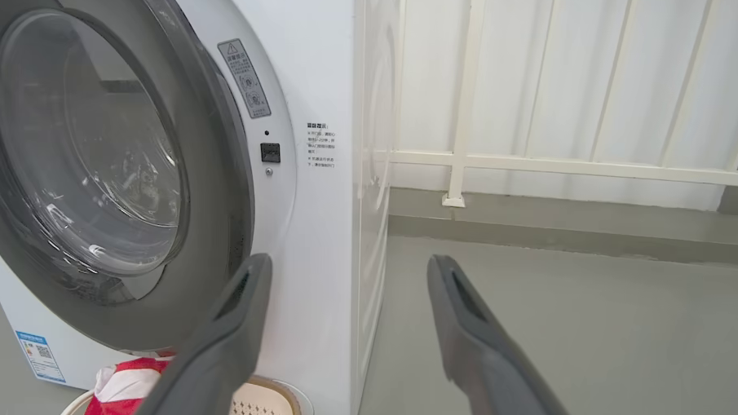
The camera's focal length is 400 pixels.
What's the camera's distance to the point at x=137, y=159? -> 0.52 metres.
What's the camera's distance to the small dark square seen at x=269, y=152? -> 0.46 metres.
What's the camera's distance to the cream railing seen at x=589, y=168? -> 1.34 metres.
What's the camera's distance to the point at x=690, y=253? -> 1.23 metres.
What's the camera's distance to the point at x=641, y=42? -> 1.28 metres.
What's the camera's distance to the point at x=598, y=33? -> 1.30 metres.
